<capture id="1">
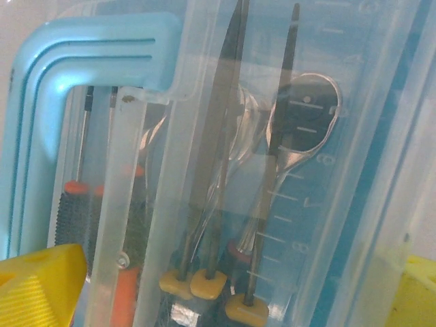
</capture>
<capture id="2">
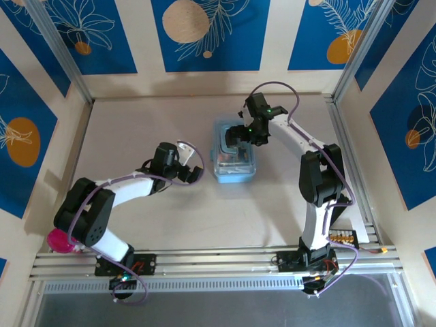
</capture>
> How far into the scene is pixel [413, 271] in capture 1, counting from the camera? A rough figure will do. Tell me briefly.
It's 71 mm away.
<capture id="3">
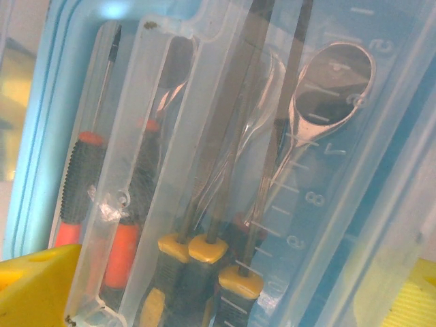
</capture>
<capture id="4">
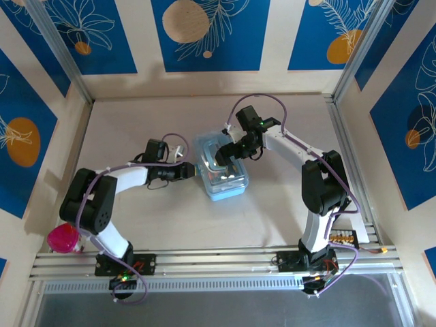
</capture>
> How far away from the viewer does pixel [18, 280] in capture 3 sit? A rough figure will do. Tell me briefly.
That's 68 mm.
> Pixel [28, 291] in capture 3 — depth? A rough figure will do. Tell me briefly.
Depth: 65 mm.
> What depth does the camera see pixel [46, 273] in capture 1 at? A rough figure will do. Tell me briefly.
Approximately 74 mm.
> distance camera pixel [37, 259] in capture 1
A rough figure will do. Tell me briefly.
Around 79 mm.
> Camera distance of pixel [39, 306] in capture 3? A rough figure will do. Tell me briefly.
68 mm.
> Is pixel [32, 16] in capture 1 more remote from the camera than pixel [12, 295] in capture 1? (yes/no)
Yes
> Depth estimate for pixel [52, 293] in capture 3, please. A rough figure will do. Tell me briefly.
Depth: 73 mm.
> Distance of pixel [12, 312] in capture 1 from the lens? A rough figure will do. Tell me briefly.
I'd say 63 mm.
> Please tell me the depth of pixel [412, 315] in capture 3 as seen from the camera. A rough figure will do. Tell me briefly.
65 mm, roughly.
